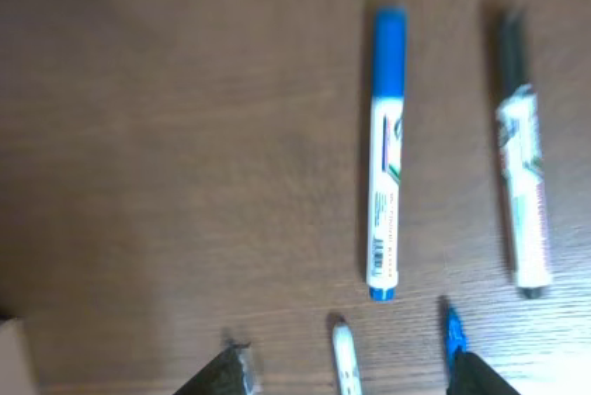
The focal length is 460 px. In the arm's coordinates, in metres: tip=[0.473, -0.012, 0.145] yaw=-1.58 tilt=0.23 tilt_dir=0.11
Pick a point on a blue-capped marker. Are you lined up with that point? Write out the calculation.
Blue-capped marker: at (389, 61)
Where the gripper would land: (359, 216)
Error right in the image ≈ 0.014 m
Error up in the image ≈ 0.077 m
Image right, in the arm's axes = (cos(yaw), sin(yaw)) = (cos(-1.58), sin(-1.58)) = (-0.009, -1.000)
Image up, in the arm's axes = (-sin(yaw), cos(yaw)) = (1.000, -0.009)
Move = error right · image right + error up · image up = 0.014 · (-0.009, -1.000) + 0.077 · (1.000, -0.009) = (0.077, -0.015) m
Goal = tip + move = (0.473, -0.012) + (0.077, -0.015) = (0.550, -0.027) m
Distance to move = √(0.077² + (-0.015)²) = 0.078 m
Lined up (within 0.02 m)? 0.078 ≥ 0.02, so no
